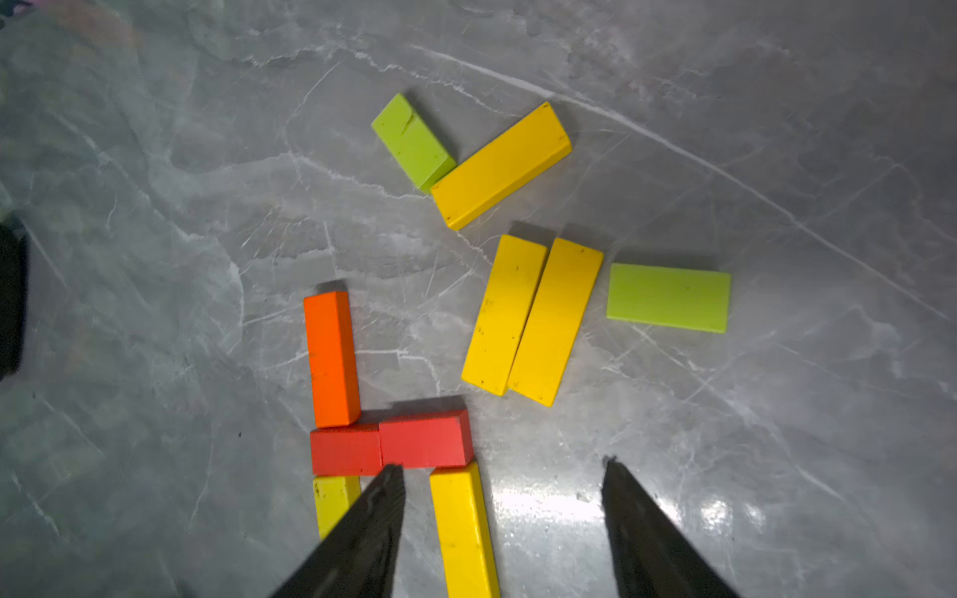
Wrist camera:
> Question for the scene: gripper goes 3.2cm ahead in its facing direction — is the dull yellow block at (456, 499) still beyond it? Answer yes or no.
yes
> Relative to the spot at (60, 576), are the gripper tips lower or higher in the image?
higher
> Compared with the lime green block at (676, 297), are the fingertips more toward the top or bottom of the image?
bottom
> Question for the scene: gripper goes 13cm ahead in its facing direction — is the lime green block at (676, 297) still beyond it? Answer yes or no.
no
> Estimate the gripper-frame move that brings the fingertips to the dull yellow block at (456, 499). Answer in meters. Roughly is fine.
left 0.02m, then down 0.12m, then forward 0.07m
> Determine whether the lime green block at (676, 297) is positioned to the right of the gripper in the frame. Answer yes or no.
yes
